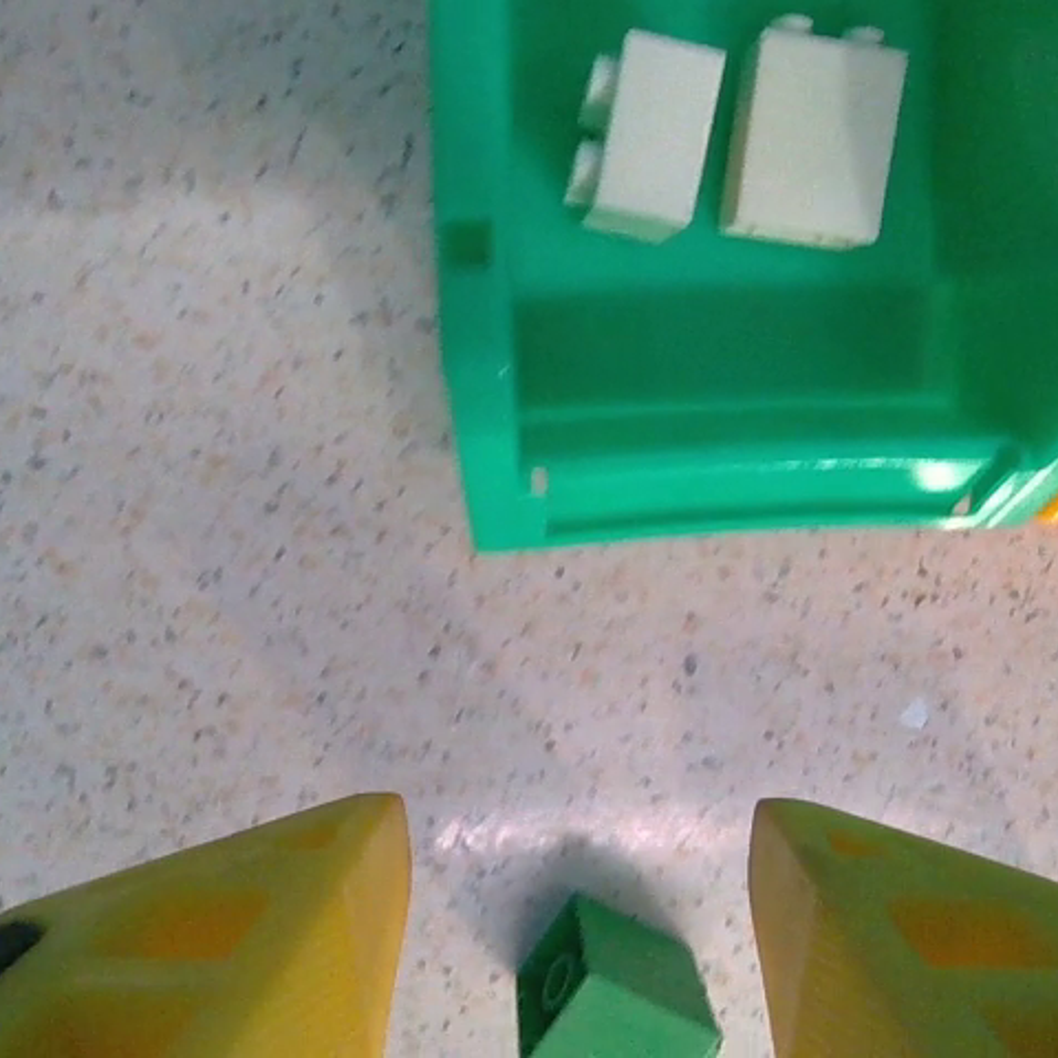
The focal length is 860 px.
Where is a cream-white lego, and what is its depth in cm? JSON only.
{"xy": [818, 100], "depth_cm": 17.7}
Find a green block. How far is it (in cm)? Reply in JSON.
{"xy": [607, 986], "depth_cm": 20.0}
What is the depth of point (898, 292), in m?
0.201
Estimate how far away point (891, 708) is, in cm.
22.6
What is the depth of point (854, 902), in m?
0.067
